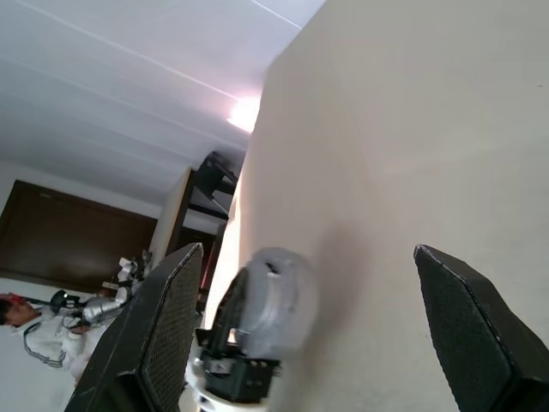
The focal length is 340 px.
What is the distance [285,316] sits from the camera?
240 mm

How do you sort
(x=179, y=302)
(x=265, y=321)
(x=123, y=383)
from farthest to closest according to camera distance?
(x=265, y=321)
(x=179, y=302)
(x=123, y=383)

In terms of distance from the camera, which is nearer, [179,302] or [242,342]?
[179,302]

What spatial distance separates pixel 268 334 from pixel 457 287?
18.2 cm

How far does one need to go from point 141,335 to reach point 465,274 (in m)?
0.075

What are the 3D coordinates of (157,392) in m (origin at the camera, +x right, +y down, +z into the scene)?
(-0.022, 0.037, 0.065)

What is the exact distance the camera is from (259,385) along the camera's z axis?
0.804ft

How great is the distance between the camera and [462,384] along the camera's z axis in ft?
0.244

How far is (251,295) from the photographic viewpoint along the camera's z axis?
237 mm

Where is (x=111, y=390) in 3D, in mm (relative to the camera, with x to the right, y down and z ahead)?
(-27, 32, 57)

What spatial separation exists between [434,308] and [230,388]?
0.624 feet

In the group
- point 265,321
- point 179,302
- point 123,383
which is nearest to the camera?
point 123,383

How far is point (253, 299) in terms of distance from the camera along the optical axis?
0.777 ft

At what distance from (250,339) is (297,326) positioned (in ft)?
0.117

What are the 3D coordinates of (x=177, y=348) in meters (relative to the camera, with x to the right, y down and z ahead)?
(-0.021, 0.033, 0.077)

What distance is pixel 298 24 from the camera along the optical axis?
743 millimetres

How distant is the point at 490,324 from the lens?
69 millimetres

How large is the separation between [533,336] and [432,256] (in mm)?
31

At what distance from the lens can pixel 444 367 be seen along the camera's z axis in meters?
0.082

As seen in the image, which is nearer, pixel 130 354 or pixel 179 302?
pixel 130 354

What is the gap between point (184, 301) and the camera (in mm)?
86

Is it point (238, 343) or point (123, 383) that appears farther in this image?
point (238, 343)
